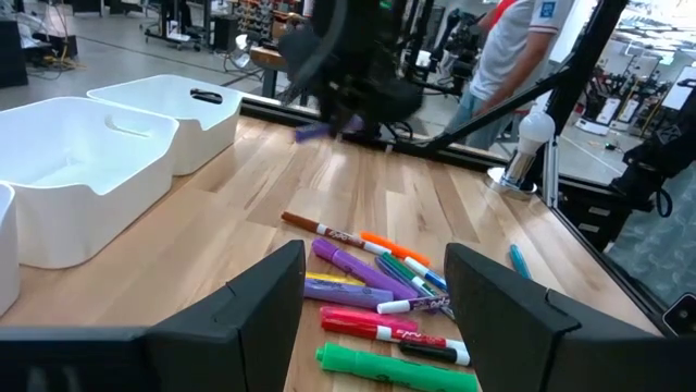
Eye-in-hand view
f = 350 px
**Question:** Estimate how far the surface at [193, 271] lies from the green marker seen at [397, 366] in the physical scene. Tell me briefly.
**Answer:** Approximately 19.7 cm.

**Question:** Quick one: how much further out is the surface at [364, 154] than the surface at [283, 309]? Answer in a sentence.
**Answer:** The surface at [364, 154] is 61.9 cm farther back.

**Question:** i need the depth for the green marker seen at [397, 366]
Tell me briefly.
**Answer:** Estimated at 25.7 cm.

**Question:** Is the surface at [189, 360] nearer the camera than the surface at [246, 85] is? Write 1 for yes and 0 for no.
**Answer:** 1

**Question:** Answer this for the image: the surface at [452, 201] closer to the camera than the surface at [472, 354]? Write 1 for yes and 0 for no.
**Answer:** 0

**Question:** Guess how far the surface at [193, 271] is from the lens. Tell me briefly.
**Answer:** Close to 31.9 cm.

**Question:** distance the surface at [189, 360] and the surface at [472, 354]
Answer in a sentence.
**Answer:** I get 7.3 cm.

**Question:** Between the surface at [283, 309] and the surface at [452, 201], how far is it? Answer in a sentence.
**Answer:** It comes to 53.9 cm.

